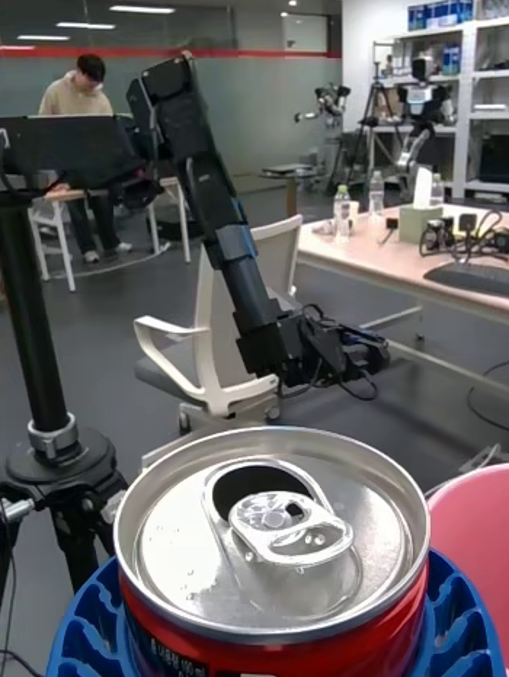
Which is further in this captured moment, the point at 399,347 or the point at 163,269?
the point at 163,269

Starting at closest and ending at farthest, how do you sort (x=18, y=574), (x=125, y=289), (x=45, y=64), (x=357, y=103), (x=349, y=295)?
(x=18, y=574) < (x=349, y=295) < (x=125, y=289) < (x=45, y=64) < (x=357, y=103)

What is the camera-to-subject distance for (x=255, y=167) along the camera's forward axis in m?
7.27

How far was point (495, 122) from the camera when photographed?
22.048ft

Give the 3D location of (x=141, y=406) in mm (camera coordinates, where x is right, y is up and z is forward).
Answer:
(-521, -315, 2666)

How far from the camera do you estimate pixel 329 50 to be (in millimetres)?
7473

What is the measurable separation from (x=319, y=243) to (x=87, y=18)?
5.52 meters

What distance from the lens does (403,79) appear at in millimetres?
6982

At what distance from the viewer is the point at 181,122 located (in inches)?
18.21

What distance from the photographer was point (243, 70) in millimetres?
7022

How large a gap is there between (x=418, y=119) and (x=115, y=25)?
11.630ft

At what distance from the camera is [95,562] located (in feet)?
1.93

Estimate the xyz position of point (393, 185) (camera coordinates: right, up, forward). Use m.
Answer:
(1.665, 1.834, 6.830)

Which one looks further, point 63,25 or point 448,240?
point 63,25

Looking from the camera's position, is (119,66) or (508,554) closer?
(508,554)

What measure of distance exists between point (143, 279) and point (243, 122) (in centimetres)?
334.1

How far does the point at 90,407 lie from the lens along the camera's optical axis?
2.70m

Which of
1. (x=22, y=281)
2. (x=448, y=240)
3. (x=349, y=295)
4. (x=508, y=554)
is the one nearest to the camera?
(x=508, y=554)

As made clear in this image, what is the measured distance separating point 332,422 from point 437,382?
2.025 feet

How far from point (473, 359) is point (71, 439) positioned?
2.74 m

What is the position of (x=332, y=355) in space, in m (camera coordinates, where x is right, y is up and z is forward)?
(0.070, -0.015, 0.513)

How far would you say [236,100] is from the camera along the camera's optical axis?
7047mm

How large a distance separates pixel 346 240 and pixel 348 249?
0.13 metres
